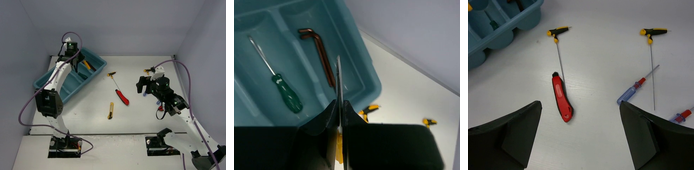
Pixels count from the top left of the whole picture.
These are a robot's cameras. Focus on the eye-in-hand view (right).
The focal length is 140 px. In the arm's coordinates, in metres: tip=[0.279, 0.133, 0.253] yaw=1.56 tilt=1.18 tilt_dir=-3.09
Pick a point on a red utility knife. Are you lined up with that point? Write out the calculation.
Red utility knife: pixel (562, 97)
Spot straight below the gripper: (594, 120)
Offset right in the image ≈ -0.088 m
Offset up in the image ≈ 0.062 m
Image right, in the arm's axes = (cos(yaw), sin(yaw)) = (cos(1.56), sin(1.56)) = (0.011, 1.000)
Image up, in the arm's axes = (-sin(yaw), cos(yaw)) = (-1.000, 0.011)
Move = offset right × image right + offset up × image up = -0.088 × (0.011, 1.000) + 0.062 × (-1.000, 0.011) = (-0.063, -0.087) m
New position = tip + move = (0.279, 0.133) + (-0.063, -0.087) = (0.216, 0.046) m
Length of the move = √((-0.063)² + (-0.087)²) = 0.107 m
Lined up (within 0.02 m)? 0.107 ≥ 0.02, so no
